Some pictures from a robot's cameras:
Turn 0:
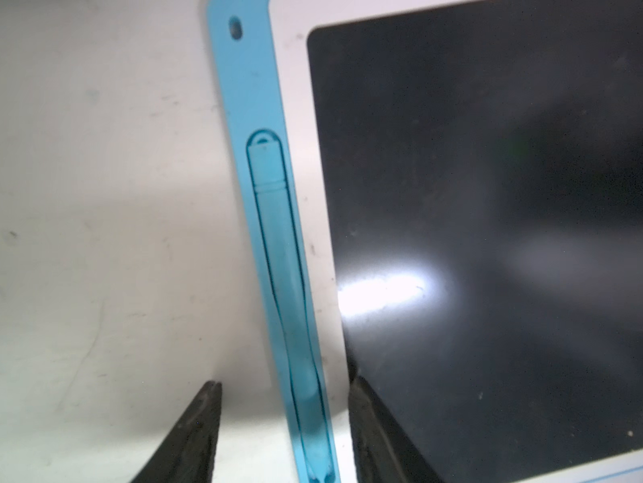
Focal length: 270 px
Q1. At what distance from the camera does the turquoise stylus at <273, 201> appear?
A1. roughly 7.8 centimetres

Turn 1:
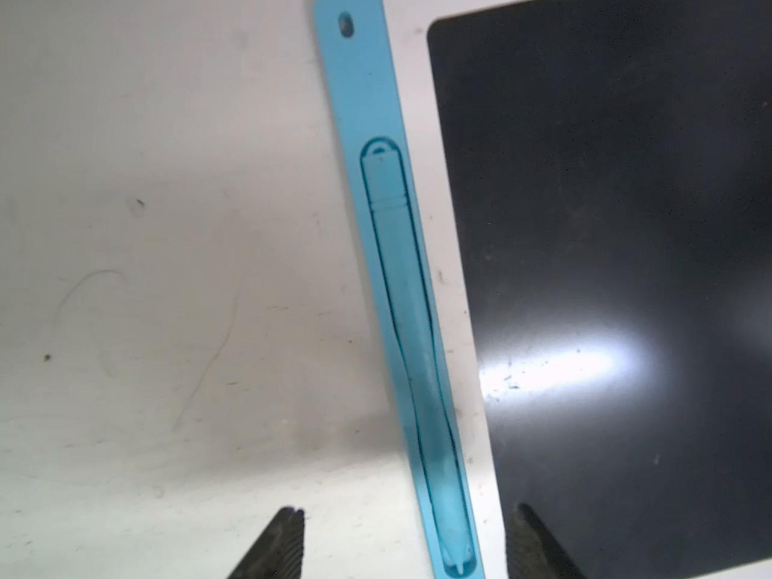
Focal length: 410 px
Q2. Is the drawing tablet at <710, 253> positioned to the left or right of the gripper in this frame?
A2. right

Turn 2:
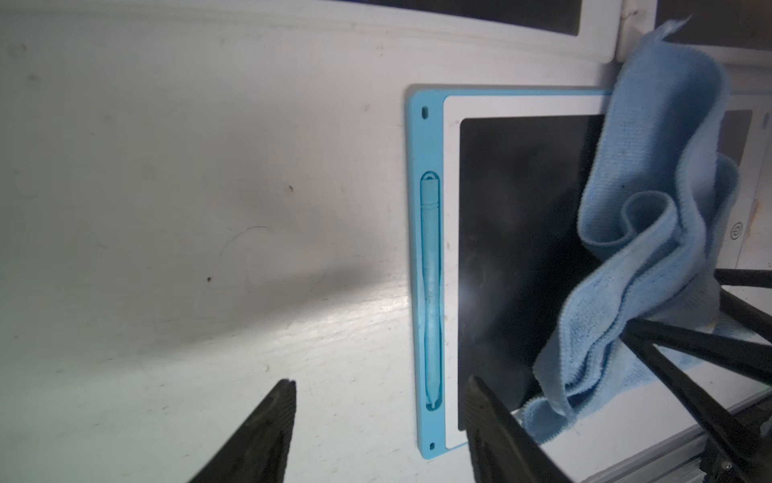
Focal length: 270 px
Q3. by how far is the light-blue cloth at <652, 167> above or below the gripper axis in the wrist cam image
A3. 5.1 centimetres up

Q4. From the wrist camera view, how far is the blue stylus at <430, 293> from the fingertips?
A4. roughly 5.8 centimetres

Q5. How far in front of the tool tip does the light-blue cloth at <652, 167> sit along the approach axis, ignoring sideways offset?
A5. roughly 9.9 centimetres

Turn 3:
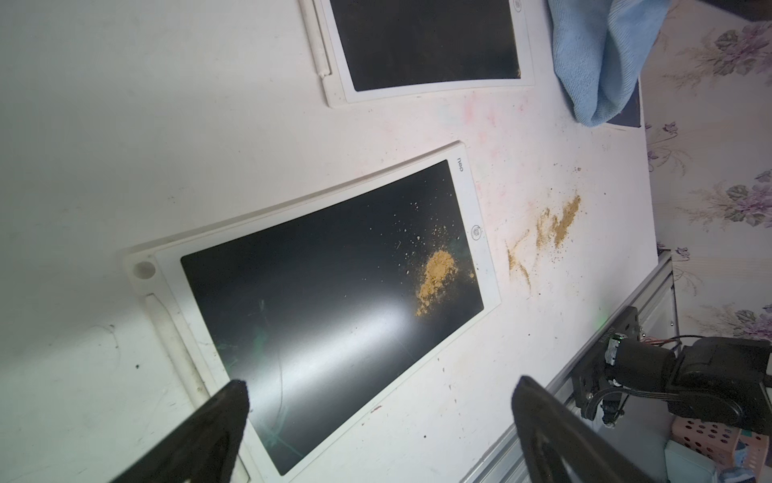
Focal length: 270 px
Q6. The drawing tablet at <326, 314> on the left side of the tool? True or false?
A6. true

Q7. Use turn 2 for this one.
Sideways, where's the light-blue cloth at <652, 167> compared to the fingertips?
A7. 16.1 centimetres right

